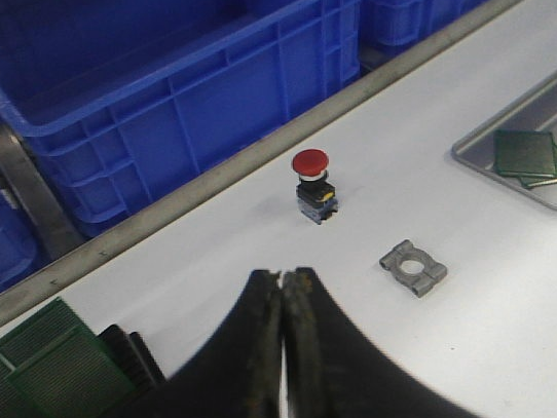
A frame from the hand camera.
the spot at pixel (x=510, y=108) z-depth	62.6 centimeters
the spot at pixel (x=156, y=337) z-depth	48.7 centimeters
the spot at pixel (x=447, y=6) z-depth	70.0 centimeters
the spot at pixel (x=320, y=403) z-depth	6.3 centimeters
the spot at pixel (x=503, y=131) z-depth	60.1 centimeters
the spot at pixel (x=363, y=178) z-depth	59.0 centimeters
